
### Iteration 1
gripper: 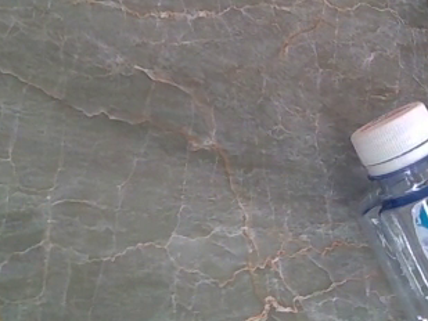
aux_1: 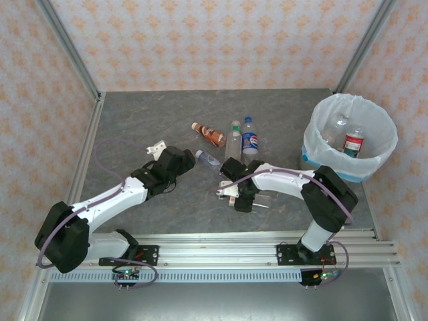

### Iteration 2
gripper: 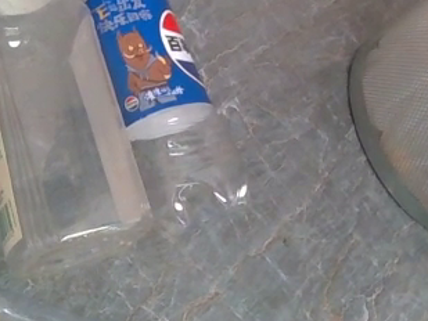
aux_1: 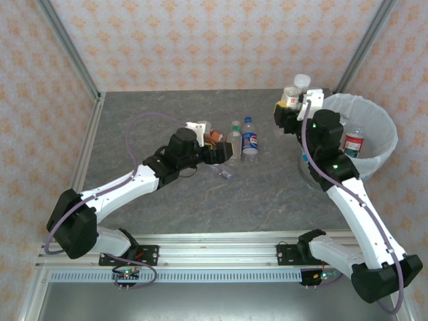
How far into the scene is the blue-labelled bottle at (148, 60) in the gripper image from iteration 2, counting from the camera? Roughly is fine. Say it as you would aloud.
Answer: thirty centimetres
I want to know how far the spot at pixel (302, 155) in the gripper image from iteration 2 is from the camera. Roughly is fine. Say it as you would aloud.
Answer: forty-one centimetres
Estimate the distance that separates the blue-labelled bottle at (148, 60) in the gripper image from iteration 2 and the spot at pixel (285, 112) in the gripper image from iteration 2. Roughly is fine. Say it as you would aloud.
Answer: fifteen centimetres
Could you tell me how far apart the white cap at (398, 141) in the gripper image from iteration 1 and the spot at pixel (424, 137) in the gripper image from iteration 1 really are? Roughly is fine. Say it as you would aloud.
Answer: one centimetre
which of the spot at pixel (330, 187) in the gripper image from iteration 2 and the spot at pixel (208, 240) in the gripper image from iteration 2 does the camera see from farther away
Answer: the spot at pixel (330, 187) in the gripper image from iteration 2
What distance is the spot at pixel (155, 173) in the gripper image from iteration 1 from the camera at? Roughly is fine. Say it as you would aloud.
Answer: twenty centimetres
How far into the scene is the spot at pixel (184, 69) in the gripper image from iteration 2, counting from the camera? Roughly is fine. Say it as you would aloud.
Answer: thirty-one centimetres
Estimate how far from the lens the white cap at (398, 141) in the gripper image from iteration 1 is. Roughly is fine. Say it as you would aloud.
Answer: twenty centimetres
